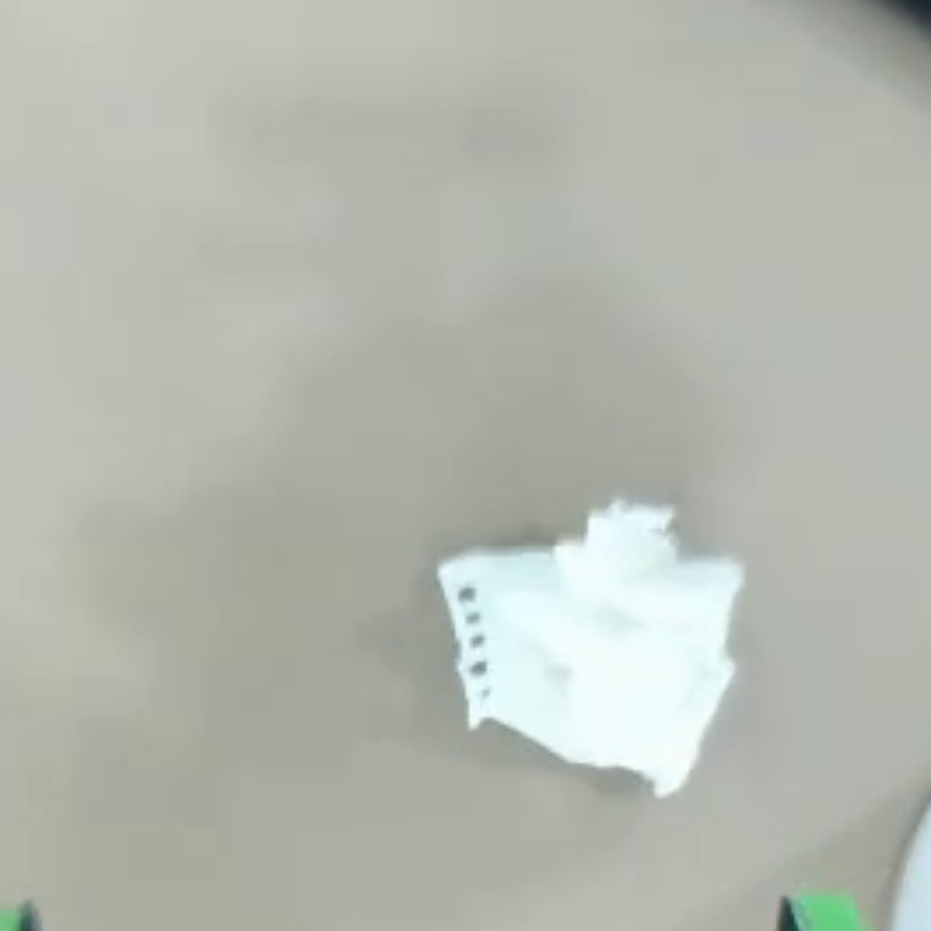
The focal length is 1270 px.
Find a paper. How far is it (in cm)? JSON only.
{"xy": [596, 638], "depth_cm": 33.6}
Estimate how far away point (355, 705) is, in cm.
33.8
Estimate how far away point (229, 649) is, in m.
0.33
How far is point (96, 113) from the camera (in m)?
0.29
